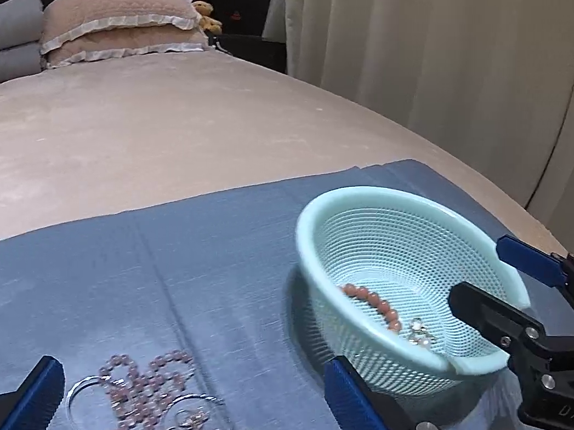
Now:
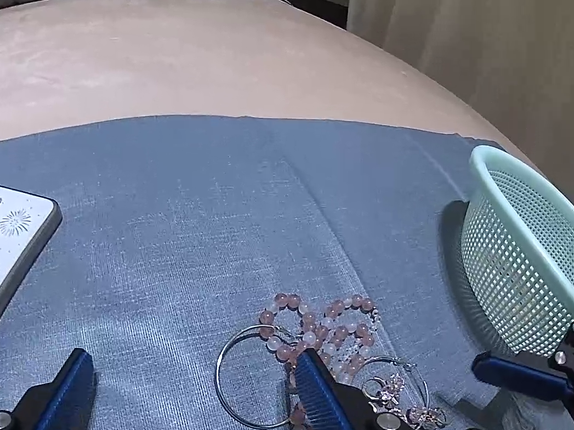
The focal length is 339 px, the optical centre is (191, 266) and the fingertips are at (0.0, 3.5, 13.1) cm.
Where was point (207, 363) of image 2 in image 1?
[65, 401]
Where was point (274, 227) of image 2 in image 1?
[125, 305]
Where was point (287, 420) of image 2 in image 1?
out of view
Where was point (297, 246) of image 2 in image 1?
[138, 318]
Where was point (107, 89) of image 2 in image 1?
[25, 202]
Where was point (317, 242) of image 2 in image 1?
[154, 314]
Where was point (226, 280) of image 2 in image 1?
[86, 347]
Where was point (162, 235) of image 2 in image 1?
[49, 320]
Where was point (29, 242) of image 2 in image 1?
out of view
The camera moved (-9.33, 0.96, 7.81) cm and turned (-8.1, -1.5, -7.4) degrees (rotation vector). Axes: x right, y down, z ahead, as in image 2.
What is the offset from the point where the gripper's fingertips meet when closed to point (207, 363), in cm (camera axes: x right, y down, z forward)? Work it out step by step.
Match in image 1: (65, 401)
Lens distortion: too large to triangulate
Depth ~ 13.5 cm
Right of the camera = (x - centre x) * depth / focal length = (207 - 191) * 13.5 / 339 = 0.6 cm
Down from the camera = (y - centre y) * depth / focal length = (363 - 266) * 13.5 / 339 = 3.9 cm
Offset = (right, down, depth) - fingertips = (0.6, 3.9, 13.5) - (0.0, 3.5, 13.1) = (0.6, 0.4, 0.4) cm
Between the fingers? yes
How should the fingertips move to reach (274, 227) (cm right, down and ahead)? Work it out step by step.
Match in image 1: (125, 305)
Lens distortion: small
Corrected for the turn = (125, 305) rotated by (8.1, 1.5, 7.4) degrees = (133, 249)
Disparity in x = 133 - 274 = -141 px
Pixels from centre = 133 - 191 = -58 px
Depth = (focal length * move right - pixels from centre * move ahead) / disparity = (339 * (-9.33) - (-58) * 7.81) / (-141) = (-3162.87 - (-452.98)) / (-141) = -2709.89 / (-141) = 19.2 cm
Right of the camera = (x - centre x) * depth / focal length = (274 - 191) * 19.2 / 339 = 4.7 cm
Down from the camera = (y - centre y) * depth / focal length = (227 - 266) * 19.2 / 339 = -2.2 cm
Offset = (right, down, depth) - fingertips = (4.7, -2.2, 19.2) - (0.0, 3.5, 13.1) = (4.7, -5.7, 6.1) cm
Between the fingers? no
